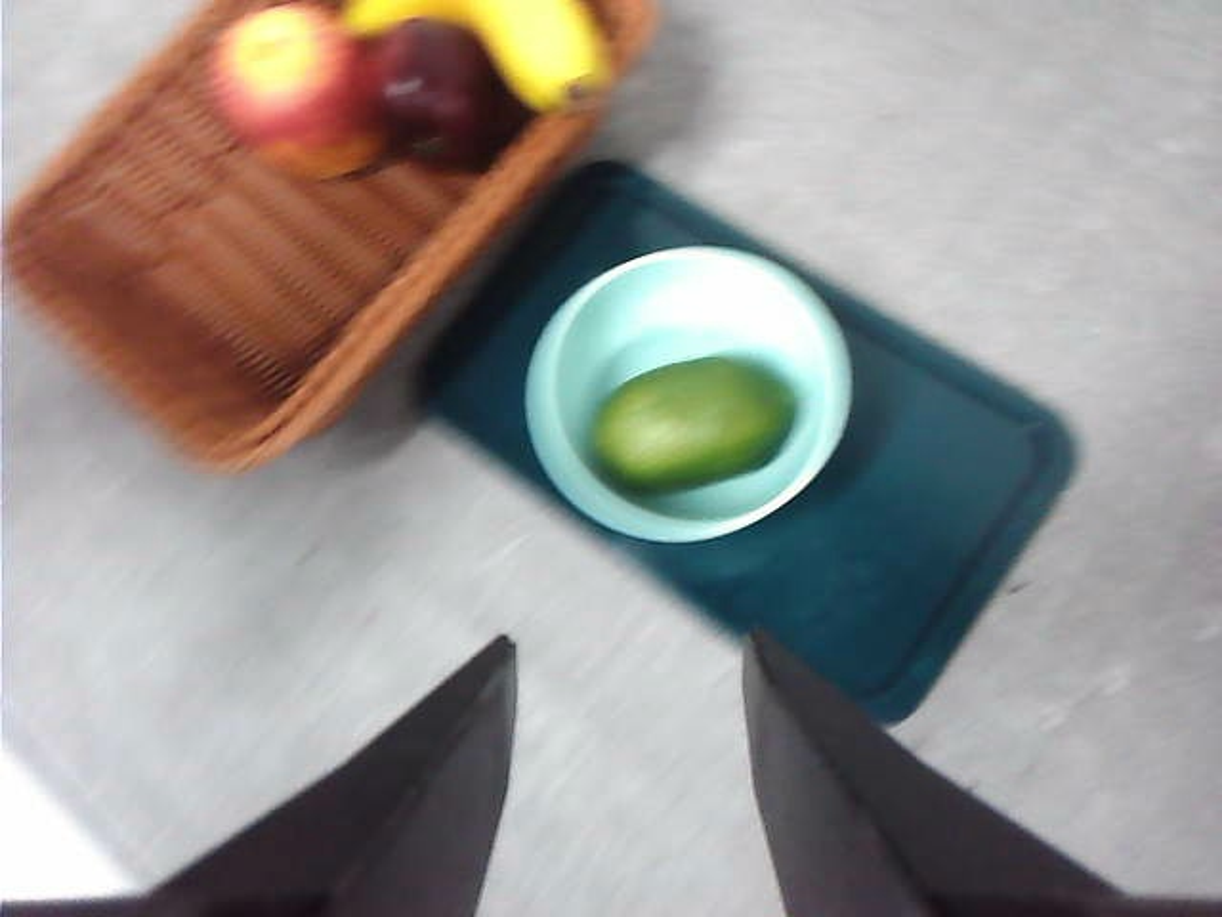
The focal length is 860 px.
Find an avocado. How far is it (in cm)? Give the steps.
Location: (690, 423)
Edges: (593, 449), (793, 399)
Span in the image = √((793 − 593)² + (449 − 399)²) = 206 px
Physical span ≈ 8.4 cm
Distance from the camera = focal length × physical span ÷ span in the image = 860 × 8.4 ÷ 206 = 35.1 cm
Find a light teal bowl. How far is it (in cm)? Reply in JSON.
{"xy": [575, 430], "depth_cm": 36.0}
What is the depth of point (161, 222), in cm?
44.2
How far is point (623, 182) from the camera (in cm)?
42.7
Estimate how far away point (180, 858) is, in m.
0.38
